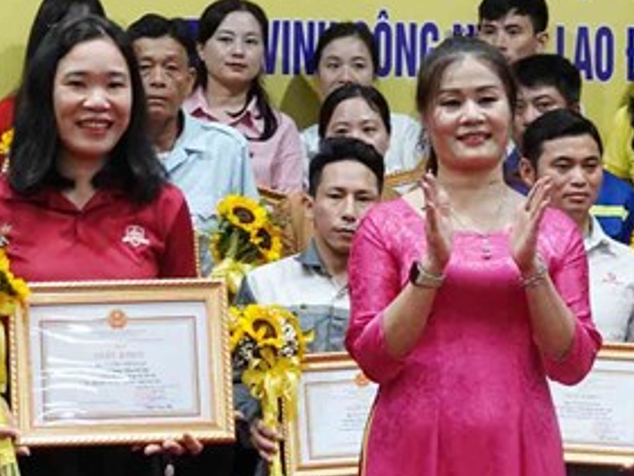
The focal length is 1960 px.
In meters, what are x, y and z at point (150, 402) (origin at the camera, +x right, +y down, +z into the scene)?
(-0.34, 0.34, 4.01)

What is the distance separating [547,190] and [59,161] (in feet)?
3.36

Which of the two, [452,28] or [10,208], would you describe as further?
[452,28]

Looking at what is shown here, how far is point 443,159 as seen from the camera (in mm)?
3780

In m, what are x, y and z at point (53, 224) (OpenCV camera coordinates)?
(-0.54, -0.03, 3.98)

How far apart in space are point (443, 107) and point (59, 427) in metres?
0.99

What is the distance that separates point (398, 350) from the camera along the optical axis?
358 centimetres

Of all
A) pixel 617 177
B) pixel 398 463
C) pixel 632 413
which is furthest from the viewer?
pixel 617 177

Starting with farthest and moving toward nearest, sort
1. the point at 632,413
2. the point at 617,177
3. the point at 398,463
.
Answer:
the point at 617,177
the point at 632,413
the point at 398,463

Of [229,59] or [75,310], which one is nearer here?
[75,310]

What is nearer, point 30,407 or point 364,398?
point 30,407

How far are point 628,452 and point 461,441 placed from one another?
145 cm

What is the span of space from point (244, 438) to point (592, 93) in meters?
2.38

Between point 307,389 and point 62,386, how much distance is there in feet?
3.89

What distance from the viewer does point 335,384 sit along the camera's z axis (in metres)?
5.04

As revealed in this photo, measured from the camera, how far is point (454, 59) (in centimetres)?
375

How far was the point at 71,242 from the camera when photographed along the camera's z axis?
398cm

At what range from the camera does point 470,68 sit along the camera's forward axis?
3.71m

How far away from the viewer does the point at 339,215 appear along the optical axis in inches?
208

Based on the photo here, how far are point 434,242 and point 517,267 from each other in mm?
190

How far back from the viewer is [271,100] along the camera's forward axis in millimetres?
6996

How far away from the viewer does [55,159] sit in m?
3.92

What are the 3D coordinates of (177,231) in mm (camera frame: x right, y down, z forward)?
(-291, -14, 4067)
